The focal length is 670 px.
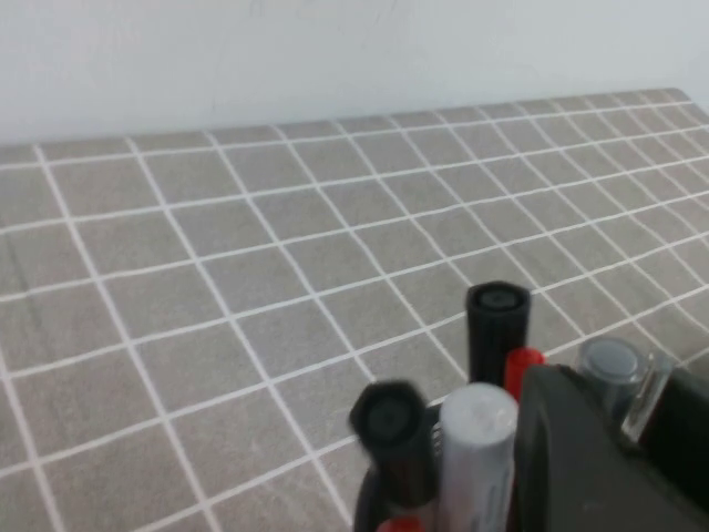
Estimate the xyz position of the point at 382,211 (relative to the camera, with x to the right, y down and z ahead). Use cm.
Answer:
(2.2, -3.9, 41.1)

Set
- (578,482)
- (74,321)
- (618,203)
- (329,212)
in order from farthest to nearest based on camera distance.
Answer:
(618,203) → (329,212) → (74,321) → (578,482)

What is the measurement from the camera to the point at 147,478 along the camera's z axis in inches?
9.89

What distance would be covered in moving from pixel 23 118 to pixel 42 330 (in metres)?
0.132

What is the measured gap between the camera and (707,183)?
0.585 meters

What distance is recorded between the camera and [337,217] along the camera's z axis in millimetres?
391

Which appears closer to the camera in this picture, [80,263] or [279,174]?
[80,263]

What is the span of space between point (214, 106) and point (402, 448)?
32.8 centimetres

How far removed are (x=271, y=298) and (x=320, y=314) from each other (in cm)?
2.5

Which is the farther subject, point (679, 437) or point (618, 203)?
point (618, 203)

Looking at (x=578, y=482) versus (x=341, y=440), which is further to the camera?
(x=341, y=440)

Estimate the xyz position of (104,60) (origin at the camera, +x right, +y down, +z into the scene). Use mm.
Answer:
(-127, -112, 353)

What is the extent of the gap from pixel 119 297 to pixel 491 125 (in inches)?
13.37

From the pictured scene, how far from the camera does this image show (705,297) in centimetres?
45.8

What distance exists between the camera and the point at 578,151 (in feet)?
1.803

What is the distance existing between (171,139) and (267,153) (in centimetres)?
5.7

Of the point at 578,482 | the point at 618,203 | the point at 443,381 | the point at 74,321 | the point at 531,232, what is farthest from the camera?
the point at 618,203

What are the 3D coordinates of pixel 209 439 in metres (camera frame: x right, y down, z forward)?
(-0.055, 0.066, 0.270)

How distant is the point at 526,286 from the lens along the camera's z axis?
0.404m

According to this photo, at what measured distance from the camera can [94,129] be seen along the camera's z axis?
0.377 m

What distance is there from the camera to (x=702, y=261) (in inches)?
19.29

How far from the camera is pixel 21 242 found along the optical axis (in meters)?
0.308

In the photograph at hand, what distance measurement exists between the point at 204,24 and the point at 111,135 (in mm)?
82
